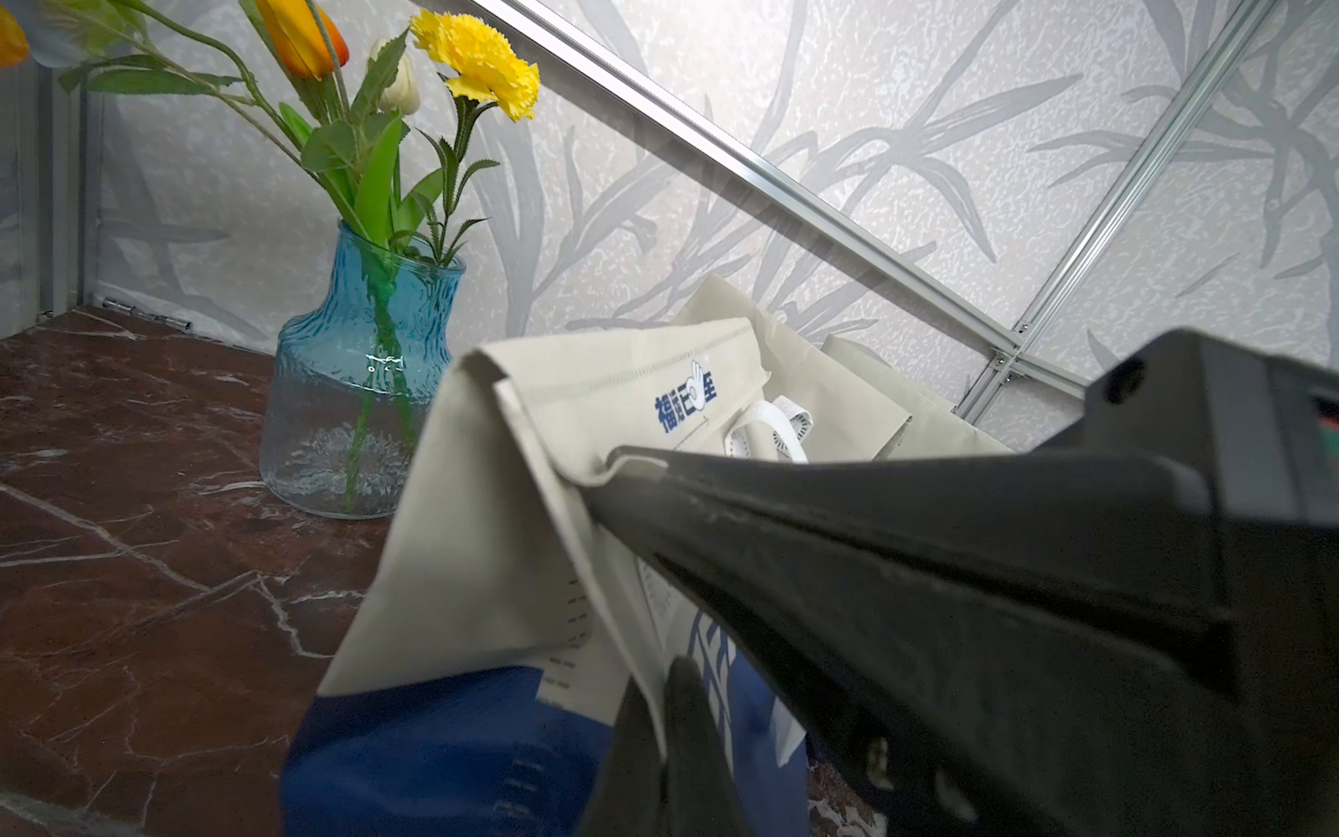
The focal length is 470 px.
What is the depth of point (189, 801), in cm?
20.3
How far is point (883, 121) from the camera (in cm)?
62.4
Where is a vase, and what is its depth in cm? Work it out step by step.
Location: (360, 361)
Opposite edges: (314, 512), (394, 253)
Size in pixels = sqrt((394 - 314)**2 + (512 - 253)**2) = 271 px
Actual size ~ 18.9 cm
Depth = focal length * actual size / size in pixels = 470 * 18.9 / 271 = 32.8 cm
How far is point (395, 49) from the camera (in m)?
0.275
